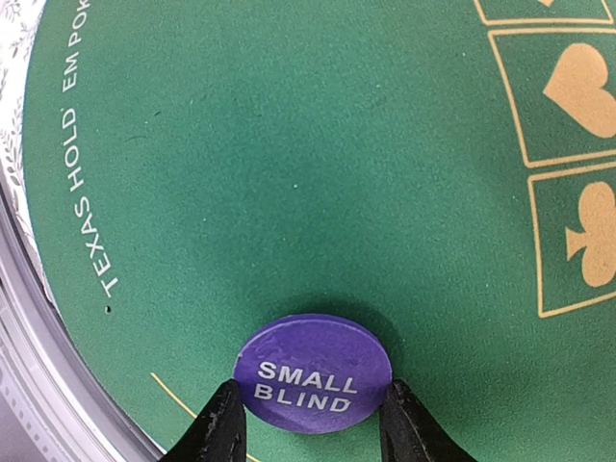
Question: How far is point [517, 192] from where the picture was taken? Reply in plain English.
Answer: 7.9 cm.

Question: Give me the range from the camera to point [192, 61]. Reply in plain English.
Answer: Looks like 9.8 cm.

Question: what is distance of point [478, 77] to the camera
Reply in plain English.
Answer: Maybe 7.8 cm.

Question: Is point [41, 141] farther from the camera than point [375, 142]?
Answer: yes

